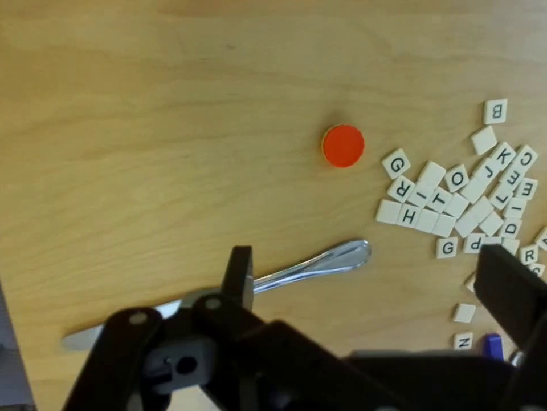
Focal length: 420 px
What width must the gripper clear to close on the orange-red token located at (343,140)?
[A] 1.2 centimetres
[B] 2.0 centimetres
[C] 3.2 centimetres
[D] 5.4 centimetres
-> [C] 3.2 centimetres
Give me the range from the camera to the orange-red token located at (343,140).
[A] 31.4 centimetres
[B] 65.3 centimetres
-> [A] 31.4 centimetres
